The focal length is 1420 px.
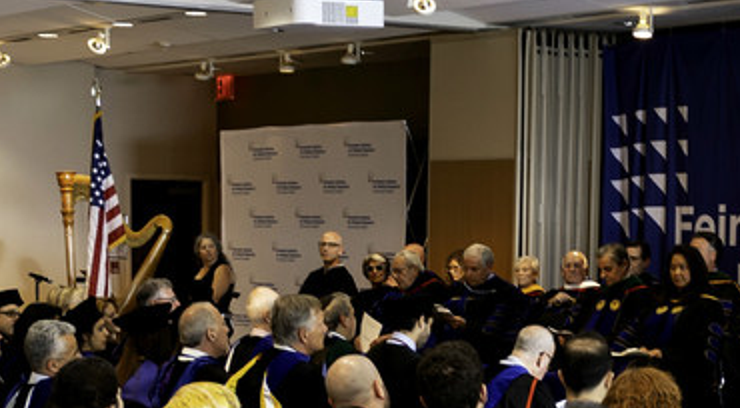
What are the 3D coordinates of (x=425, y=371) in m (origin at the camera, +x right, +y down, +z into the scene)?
(0.17, 0.52, 4.43)

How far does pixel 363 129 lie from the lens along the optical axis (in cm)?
1344

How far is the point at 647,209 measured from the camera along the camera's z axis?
36.9ft

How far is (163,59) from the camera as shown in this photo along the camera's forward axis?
49.0 ft

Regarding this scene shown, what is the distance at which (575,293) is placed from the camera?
33.1 ft

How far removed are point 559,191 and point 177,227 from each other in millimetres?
6468

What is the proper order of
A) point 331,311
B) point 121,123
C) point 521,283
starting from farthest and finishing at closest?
1. point 121,123
2. point 521,283
3. point 331,311

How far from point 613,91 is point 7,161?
7492 millimetres

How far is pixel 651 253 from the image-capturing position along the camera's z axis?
1078 cm

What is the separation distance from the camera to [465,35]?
12.0m

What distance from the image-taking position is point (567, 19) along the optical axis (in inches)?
435

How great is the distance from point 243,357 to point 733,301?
408cm

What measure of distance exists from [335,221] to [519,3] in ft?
12.9

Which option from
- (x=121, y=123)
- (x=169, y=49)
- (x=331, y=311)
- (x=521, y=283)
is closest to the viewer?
(x=331, y=311)

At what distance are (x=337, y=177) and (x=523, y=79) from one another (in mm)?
2732

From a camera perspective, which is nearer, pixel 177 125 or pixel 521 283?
pixel 521 283

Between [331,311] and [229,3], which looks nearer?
[331,311]

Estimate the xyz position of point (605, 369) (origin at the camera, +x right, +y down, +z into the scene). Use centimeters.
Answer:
(86, 60, 512)

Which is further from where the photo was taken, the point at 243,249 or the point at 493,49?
the point at 243,249

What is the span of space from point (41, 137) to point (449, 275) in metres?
6.45

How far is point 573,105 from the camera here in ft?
38.9

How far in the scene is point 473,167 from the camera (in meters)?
12.0

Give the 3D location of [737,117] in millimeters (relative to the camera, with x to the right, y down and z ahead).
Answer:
(2787, -663, 10700)
